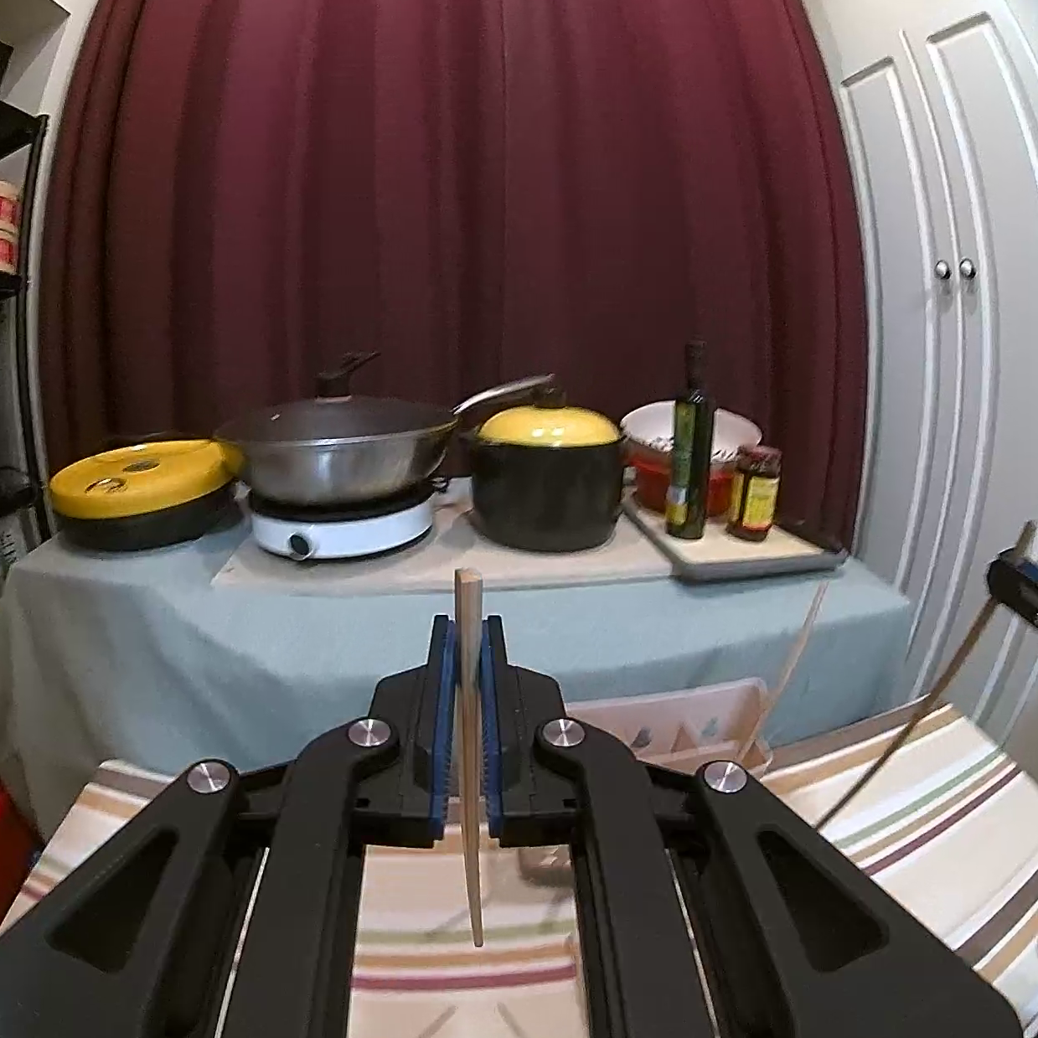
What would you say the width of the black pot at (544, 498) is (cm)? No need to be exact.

It's about 14 centimeters across.

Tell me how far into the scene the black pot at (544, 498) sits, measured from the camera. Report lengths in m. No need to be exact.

About 0.64 meters.

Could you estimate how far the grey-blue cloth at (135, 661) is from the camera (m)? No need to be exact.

Somewhere near 0.51 meters.

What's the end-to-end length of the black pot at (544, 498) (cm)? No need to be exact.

Roughly 20 centimeters at its longest.

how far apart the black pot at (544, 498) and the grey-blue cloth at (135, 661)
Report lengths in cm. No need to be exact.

The distance is about 55 centimeters.

